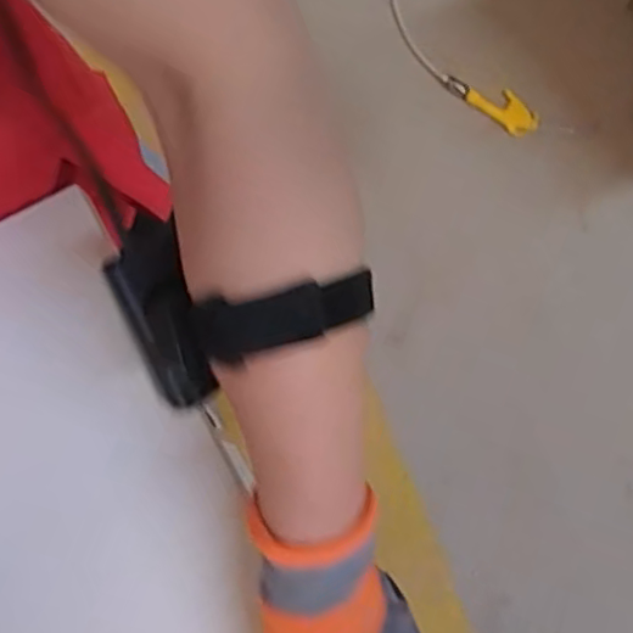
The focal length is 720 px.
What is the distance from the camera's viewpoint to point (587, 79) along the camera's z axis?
48.13 inches

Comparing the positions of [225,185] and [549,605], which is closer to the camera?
[225,185]

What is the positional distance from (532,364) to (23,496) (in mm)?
945

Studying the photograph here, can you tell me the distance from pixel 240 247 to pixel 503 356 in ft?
3.52

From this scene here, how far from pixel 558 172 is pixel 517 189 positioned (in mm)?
76

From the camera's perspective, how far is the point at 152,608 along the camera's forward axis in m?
0.46

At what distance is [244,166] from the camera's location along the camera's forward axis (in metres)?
0.23

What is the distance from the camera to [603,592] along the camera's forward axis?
1.06 meters

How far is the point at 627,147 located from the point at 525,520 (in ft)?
2.20

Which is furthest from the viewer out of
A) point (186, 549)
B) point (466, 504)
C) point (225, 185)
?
point (466, 504)

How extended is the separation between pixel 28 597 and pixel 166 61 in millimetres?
369

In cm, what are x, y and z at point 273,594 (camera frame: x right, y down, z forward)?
(-1.7, 11.4, 29.4)

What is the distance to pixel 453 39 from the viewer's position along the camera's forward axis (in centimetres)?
127.8

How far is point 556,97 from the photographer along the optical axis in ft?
4.05

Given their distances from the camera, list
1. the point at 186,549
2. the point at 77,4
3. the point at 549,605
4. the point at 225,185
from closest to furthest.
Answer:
the point at 77,4
the point at 225,185
the point at 186,549
the point at 549,605

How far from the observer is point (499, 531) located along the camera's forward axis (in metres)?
1.15

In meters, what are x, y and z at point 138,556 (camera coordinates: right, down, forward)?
(-0.114, 0.157, 0.481)

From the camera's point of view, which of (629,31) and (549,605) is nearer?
(549,605)

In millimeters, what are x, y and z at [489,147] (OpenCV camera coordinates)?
(314, -302, 1270)

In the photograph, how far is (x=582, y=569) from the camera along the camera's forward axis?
108.6cm

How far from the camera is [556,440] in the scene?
1197 mm

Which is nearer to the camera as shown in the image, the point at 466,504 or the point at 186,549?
the point at 186,549

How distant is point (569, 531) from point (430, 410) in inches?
12.18
